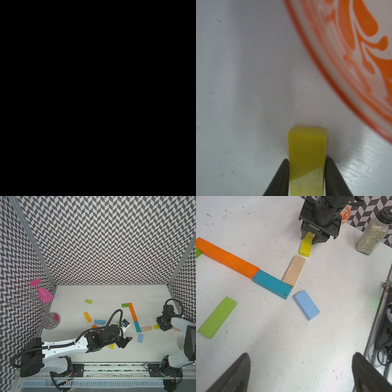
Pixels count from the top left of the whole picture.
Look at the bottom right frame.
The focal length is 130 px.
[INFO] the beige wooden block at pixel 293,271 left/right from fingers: 4 mm to the left
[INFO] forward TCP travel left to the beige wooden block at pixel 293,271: 250 mm
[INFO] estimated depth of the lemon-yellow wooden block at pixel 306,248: 382 mm
